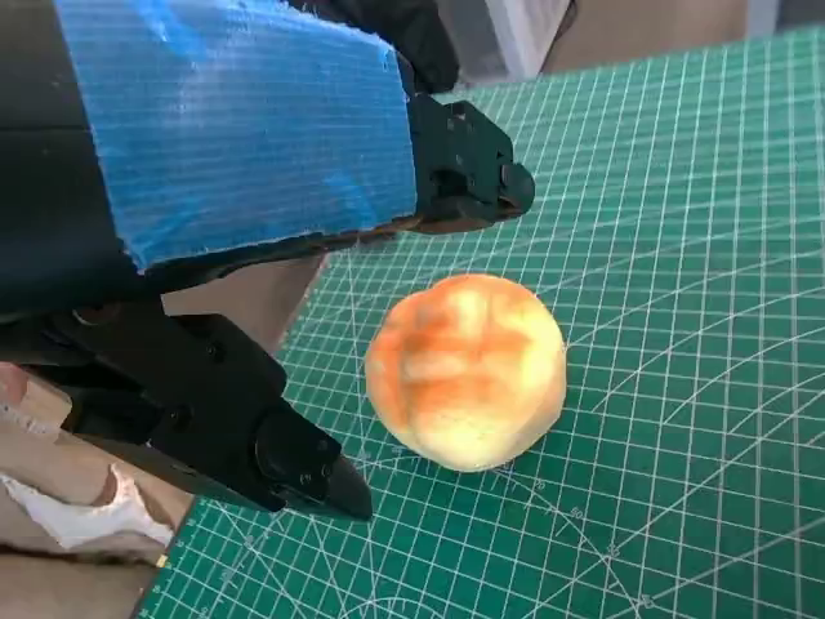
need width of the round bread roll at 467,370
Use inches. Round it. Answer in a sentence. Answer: Edge to edge, the round bread roll at 467,370 spans 3 inches.
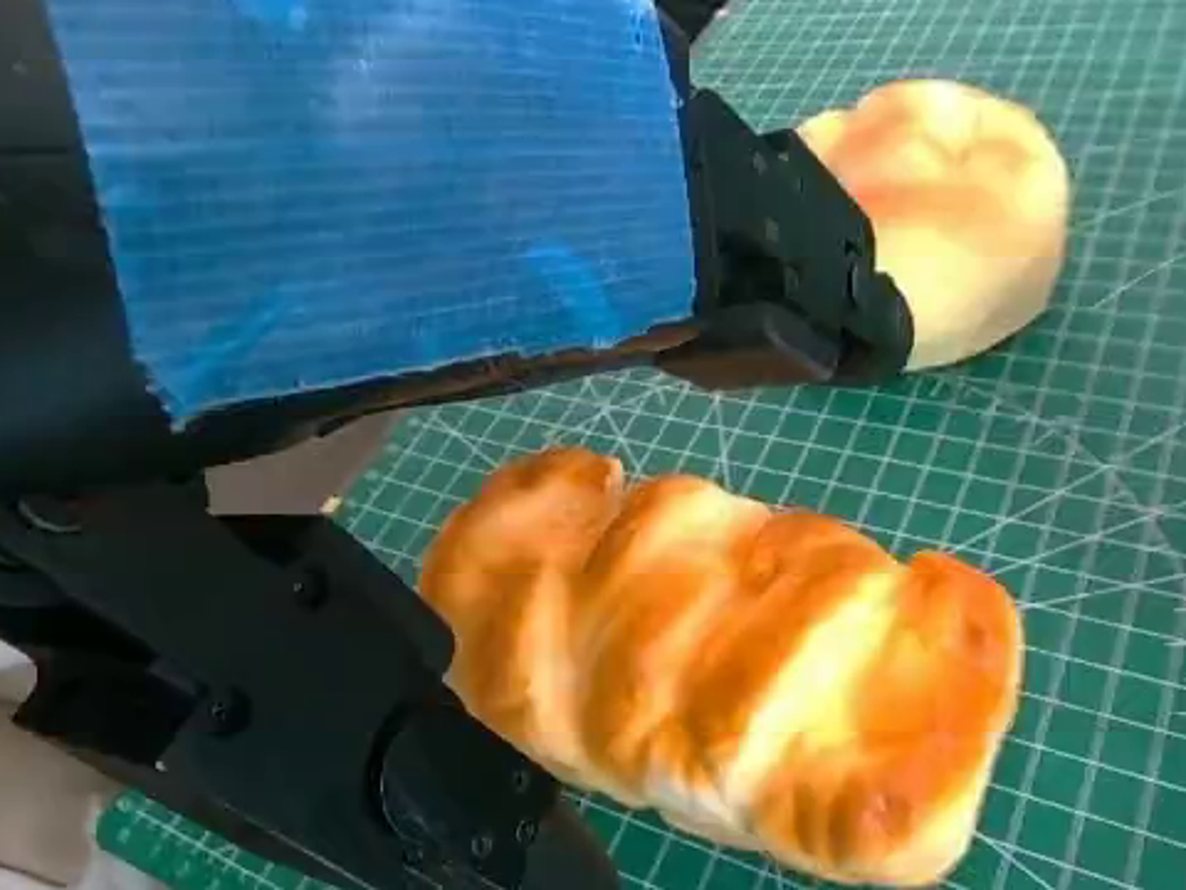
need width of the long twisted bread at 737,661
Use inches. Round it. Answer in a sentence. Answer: Edge to edge, the long twisted bread at 737,661 spans 2 inches.
